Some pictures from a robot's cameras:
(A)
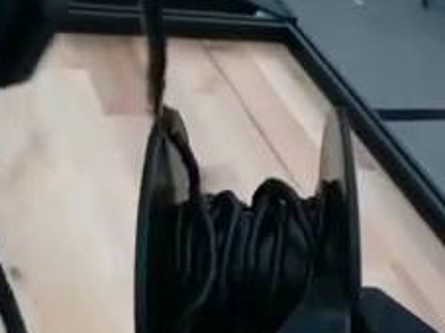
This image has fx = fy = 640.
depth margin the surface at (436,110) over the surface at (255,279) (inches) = 86.4
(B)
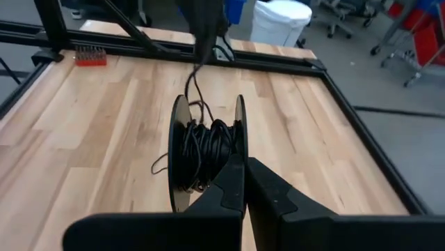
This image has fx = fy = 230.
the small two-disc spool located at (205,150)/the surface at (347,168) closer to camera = small two-disc spool located at (205,150)
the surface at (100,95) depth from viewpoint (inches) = 18.5
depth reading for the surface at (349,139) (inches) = 20.2
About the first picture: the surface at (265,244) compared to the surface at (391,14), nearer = surface at (265,244)
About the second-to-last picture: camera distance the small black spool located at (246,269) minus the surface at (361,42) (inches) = -96.7
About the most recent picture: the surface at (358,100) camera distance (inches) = 81.8
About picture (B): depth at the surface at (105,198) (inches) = 12.8
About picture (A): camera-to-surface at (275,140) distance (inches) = 21.6
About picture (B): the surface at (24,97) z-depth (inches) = 16.8
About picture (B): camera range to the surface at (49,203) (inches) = 12.1
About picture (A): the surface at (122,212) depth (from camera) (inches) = 17.1
